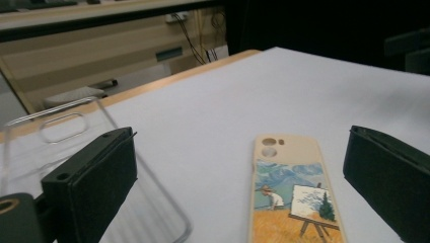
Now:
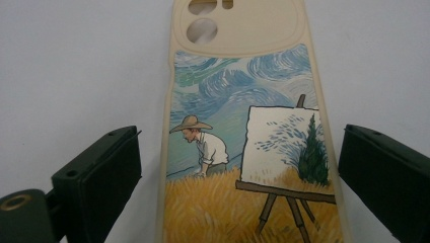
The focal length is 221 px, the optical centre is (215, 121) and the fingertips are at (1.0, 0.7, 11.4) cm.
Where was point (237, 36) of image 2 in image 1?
[287, 156]
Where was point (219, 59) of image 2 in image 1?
[278, 164]
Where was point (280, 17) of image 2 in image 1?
[307, 150]
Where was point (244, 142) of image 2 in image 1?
[291, 198]
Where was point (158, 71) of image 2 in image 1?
[245, 168]
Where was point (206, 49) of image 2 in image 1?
[271, 159]
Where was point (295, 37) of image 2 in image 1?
[315, 159]
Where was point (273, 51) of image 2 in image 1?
[304, 163]
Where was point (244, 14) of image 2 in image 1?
[290, 147]
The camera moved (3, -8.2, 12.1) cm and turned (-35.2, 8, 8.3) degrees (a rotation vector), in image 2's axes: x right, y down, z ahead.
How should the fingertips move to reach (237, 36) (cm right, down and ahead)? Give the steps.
Match in image 1: (287, 156)
Lens distortion: small
With the camera's turn undone = (287, 156) rotated by (35.2, -8, -8.3) degrees = (253, 4)
Shift in y = 4 - 36 = -32 px
Pixels from centre = 4 - 121 = -117 px
Depth = (focal length * move down - pixels from centre * move ahead) / shift = (221 * (-8.2) - (-117) * 12.1) / (-32) = (-1812.2 - (-1415.7)) / (-32) = -396.5 / (-32) = 12.4 cm
Right of the camera = (x - centre x) * depth / focal length = (237 - 215) * 12.4 / 221 = 1.2 cm
Down from the camera = (y - centre y) * depth / focal length = (36 - 121) * 12.4 / 221 = -4.8 cm
Offset = (right, down, depth) - fingertips = (1.2, -4.8, 12.4) - (1.0, 0.7, 11.4) = (0.2, -5.5, 1.0) cm
If I closed now, would that point be between the fingertips? no
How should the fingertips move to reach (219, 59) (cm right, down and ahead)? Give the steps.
Match in image 1: (278, 164)
Lens distortion: small
With the camera's turn undone = (278, 164) rotated by (35.2, -8, -8.3) degrees = (244, 15)
Shift in y = 15 - 59 = -44 px
Pixels from centre = 15 - 121 = -106 px
Depth = (focal length * move down - pixels from centre * move ahead) / shift = (221 * (-8.2) - (-106) * 12.1) / (-44) = (-1812.2 - (-1282.6)) / (-44) = -529.6 / (-44) = 12.0 cm
Right of the camera = (x - centre x) * depth / focal length = (219 - 215) * 12.0 / 221 = 0.2 cm
Down from the camera = (y - centre y) * depth / focal length = (59 - 121) * 12.0 / 221 = -3.4 cm
Offset = (right, down, depth) - fingertips = (0.2, -3.4, 12.0) - (1.0, 0.7, 11.4) = (-0.8, -4.1, 0.6) cm
If I closed now, would that point be between the fingertips? no
